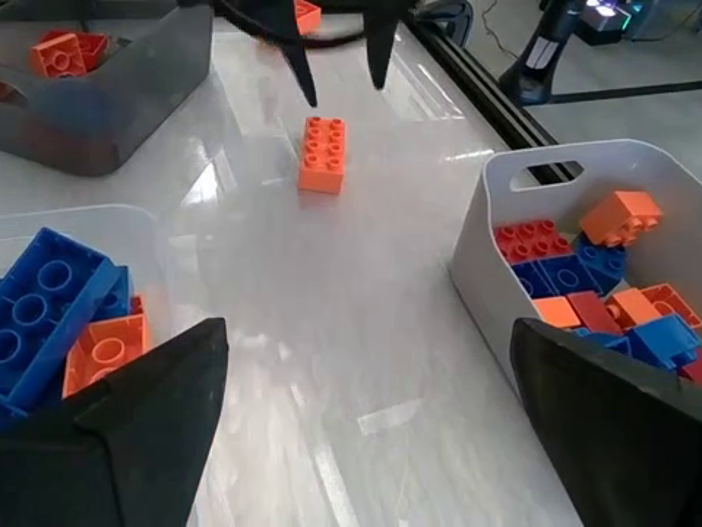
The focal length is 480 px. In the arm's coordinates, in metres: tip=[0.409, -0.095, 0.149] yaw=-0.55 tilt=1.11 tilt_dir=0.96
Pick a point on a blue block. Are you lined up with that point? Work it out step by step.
Blue block: pixel (9, 349)
Spot straight below the gripper: (306, 521)
Offset right in the picture ≈ -0.125 m
Offset up in the picture ≈ 0.041 m
Picture right, in the arm's axes = (cos(yaw), sin(yaw)) = (cos(-0.55), sin(-0.55)) = (0.853, -0.523)
Picture up, in the arm's axes = (-sin(yaw), cos(yaw)) = (0.523, 0.853)
Move = offset right * picture right + offset up * picture up = -0.125 * (0.853, -0.523) + 0.041 * (0.523, 0.853) = (-0.085, 0.100) m
Goal = tip + move = (0.409, -0.095) + (-0.085, 0.100) = (0.324, 0.005) m
Length of the move = sqrt((-0.085)^2 + 0.100^2) = 0.131 m
Lined up (within 0.02 m)? 0.131 >= 0.02, so no
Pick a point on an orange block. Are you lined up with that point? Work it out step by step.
Orange block: pixel (623, 217)
Spot straight below the gripper: (306, 521)
Offset right in the picture ≈ 0.189 m
Offset up in the picture ≈ 0.160 m
Picture right, in the arm's axes = (cos(yaw), sin(yaw)) = (cos(-0.55), sin(-0.55)) = (0.853, -0.523)
Picture up, in the arm's axes = (-sin(yaw), cos(yaw)) = (0.523, 0.853)
Move = offset right * picture right + offset up * picture up = 0.189 * (0.853, -0.523) + 0.160 * (0.523, 0.853) = (0.245, 0.038) m
Goal = tip + move = (0.409, -0.095) + (0.245, 0.038) = (0.654, -0.057) m
Length of the move = sqrt(0.245^2 + 0.038^2) = 0.248 m
Lined up (within 0.02 m)? 0.248 >= 0.02, so no
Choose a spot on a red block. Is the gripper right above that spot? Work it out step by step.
Red block: pixel (588, 306)
Spot straight below the gripper: (306, 521)
Offset right in the picture ≈ 0.158 m
Offset up in the picture ≈ 0.108 m
Picture right, in the arm's axes = (cos(yaw), sin(yaw)) = (cos(-0.55), sin(-0.55)) = (0.853, -0.523)
Picture up, in the arm's axes = (-sin(yaw), cos(yaw)) = (0.523, 0.853)
Move = offset right * picture right + offset up * picture up = 0.158 * (0.853, -0.523) + 0.108 * (0.523, 0.853) = (0.191, 0.009) m
Goal = tip + move = (0.409, -0.095) + (0.191, 0.009) = (0.600, -0.086) m
Length of the move = sqrt(0.191^2 + 0.009^2) = 0.191 m
Lined up (within 0.02 m)? 0.191 >= 0.02, so no
